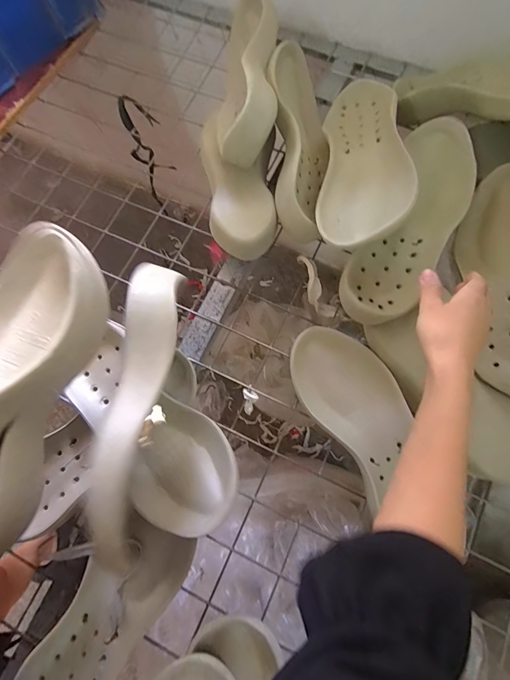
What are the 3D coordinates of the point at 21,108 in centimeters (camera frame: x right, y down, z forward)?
(-42.7, -42.3, 59.8)

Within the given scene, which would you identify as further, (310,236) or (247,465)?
(247,465)

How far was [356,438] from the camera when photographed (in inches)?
17.02

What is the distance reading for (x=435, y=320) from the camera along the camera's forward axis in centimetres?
31.0

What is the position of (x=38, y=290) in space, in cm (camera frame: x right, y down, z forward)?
(-20.4, -4.7, 30.9)

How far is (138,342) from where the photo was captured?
0.321 meters

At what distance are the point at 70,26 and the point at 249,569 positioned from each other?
104.8 centimetres

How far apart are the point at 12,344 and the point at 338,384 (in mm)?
381

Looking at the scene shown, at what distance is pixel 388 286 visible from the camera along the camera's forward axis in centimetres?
43.2

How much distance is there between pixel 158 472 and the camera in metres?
0.386

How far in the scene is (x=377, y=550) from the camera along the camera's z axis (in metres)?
0.249

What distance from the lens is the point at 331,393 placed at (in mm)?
459

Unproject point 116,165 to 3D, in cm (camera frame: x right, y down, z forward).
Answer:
(-30.3, -38.3, 71.6)

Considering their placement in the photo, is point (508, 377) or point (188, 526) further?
point (508, 377)

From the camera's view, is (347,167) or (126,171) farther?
(126,171)

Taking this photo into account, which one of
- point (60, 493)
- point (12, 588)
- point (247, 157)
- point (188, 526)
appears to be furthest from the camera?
point (12, 588)

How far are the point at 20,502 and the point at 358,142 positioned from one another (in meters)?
0.589

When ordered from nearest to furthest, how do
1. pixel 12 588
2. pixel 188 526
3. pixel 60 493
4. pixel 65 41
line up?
pixel 188 526
pixel 60 493
pixel 12 588
pixel 65 41

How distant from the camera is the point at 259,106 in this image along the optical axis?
418 mm

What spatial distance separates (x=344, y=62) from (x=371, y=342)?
53.4 cm

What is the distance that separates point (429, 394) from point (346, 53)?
653mm

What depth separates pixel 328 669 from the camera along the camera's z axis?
0.197 meters

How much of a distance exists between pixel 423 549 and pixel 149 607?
31.9cm
